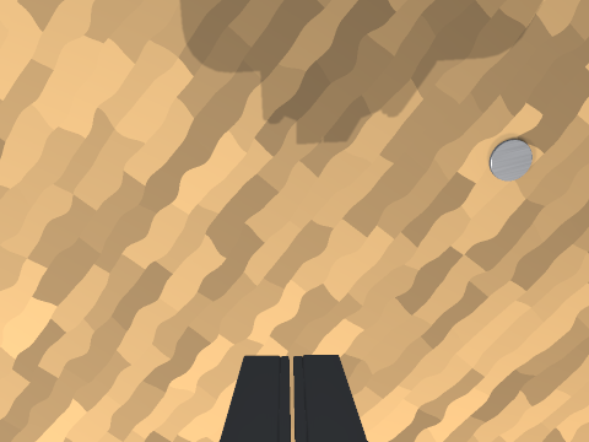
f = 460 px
**Question:** The spot at pixel [179, 418] or the spot at pixel [502, 26]: which one is nearer the camera?
A. the spot at pixel [179, 418]
B. the spot at pixel [502, 26]
**Answer:** B.

**Question:** Where along the depth axis is the coin at pixel [511, 160], counting from the camera?
A. 15.7 in
B. 8.6 in
**Answer:** B.

**Question:** How far is the coin at pixel [511, 160] to the spot at pixel [446, 4]?
A. 4.2 in
B. 2.9 in
**Answer:** B.

**Question:** whether the spot at pixel [492, 420] is farther from the viewer than the spot at pixel [277, 286]
A. Yes
B. No
**Answer:** A.

**Question:** How far does the spot at pixel [412, 188] lie from the point of view of this shot?
A. 4.1 in
B. 8.7 in
**Answer:** B.

**Question:** Tell me the distance from the camera to the spot at pixel [263, 134].
A. 8.1 in
B. 1.9 in
C. 16.8 in
D. 3.9 in
**Answer:** A.

**Question:** the spot at pixel [446, 4] further than 10 in from cam
A. No
B. Yes
**Answer:** A.

